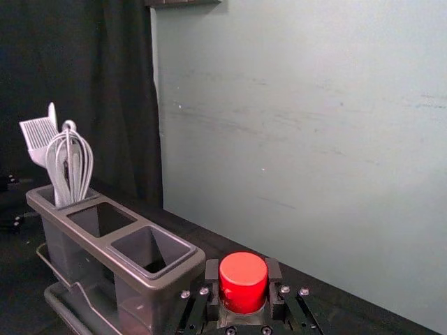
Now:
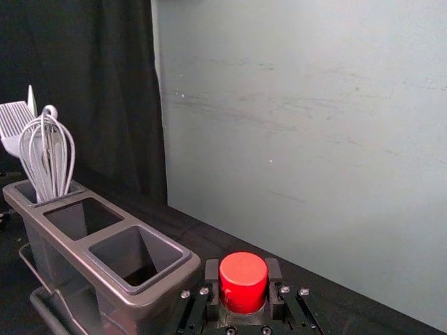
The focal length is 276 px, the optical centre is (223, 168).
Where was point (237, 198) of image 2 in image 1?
[231, 205]
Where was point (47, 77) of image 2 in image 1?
[51, 88]
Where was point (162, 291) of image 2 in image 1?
[175, 277]
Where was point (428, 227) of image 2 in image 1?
[407, 232]
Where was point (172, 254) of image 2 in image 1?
[181, 249]
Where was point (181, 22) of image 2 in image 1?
[180, 38]
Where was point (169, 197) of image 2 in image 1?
[165, 203]
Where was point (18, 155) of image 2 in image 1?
[44, 164]
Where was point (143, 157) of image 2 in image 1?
[140, 165]
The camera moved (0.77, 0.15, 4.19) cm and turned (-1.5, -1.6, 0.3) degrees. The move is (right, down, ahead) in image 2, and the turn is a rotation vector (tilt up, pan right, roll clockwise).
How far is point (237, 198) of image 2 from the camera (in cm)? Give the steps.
In image 1: (231, 205)
Lens distortion: small
Corrected for the turn = (231, 205) rotated by (1.5, 1.6, -0.3) degrees = (239, 198)
Shift in x = 239 - 237 = 2 px, too small to triangulate
Estimated depth ~ 85.8 cm
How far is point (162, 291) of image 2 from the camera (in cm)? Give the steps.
In image 1: (175, 277)
Lens distortion: small
Corrected for the turn = (175, 277) rotated by (1.5, 1.6, -0.3) degrees = (184, 268)
Shift in y = 268 - 291 = -23 px
Pixels from centre = 268 - 168 = 100 px
Depth = (focal length * move down - pixels from centre * move ahead) / shift = (276 * 0.15 - 100 * 4.19) / (-23) = (41.4 - 419) / (-23) = -377.6 / (-23) = 16.4 cm
